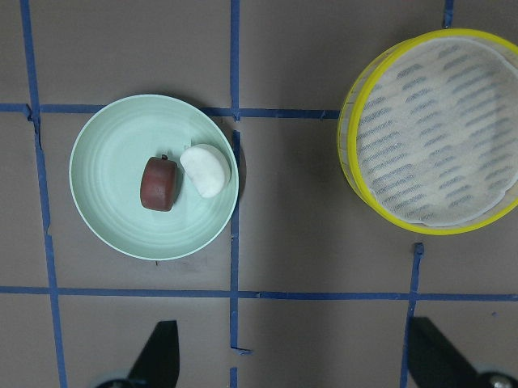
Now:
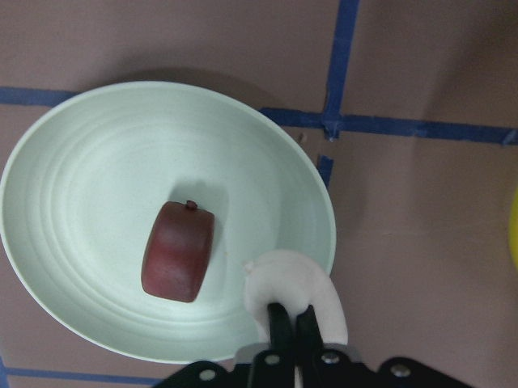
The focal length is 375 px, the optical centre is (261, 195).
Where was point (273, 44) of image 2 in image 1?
[201, 78]
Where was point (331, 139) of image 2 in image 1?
[237, 121]
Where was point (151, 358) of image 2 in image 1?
[146, 260]
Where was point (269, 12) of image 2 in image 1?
[198, 64]
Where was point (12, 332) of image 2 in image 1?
[60, 263]
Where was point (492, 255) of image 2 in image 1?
[337, 183]
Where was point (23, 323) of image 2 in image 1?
[67, 255]
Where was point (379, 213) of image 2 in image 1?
[268, 162]
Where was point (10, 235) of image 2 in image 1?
[72, 181]
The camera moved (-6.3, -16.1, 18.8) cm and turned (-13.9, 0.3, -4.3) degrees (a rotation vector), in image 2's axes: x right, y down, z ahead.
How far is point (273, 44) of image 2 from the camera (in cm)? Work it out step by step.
Same point in image 1: (201, 78)
Lens distortion: small
Corrected for the turn = (201, 78) rotated by (13.9, -0.3, 4.3) degrees = (205, -37)
Disparity in y = -37 - 44 = -81 px
Pixels from centre = -37 - 195 = -232 px
Depth = (focal length * move down - pixels from centre * move ahead) / disparity = (375 * (-16.1) - (-232) * 18.8) / (-81) = (-6037.5 - (-4361.6)) / (-81) = -1675.9 / (-81) = 20.7 cm
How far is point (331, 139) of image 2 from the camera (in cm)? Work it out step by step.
Same point in image 1: (237, 121)
Lens distortion: small
Corrected for the turn = (237, 121) rotated by (13.9, -0.3, 4.3) degrees = (243, 18)
Disparity in y = 18 - 139 = -121 px
Pixels from centre = 18 - 195 = -177 px
Depth = (focal length * move down - pixels from centre * move ahead) / disparity = (375 * (-16.1) - (-177) * 18.8) / (-121) = (-6037.5 - (-3327.6)) / (-121) = -2709.9 / (-121) = 22.4 cm
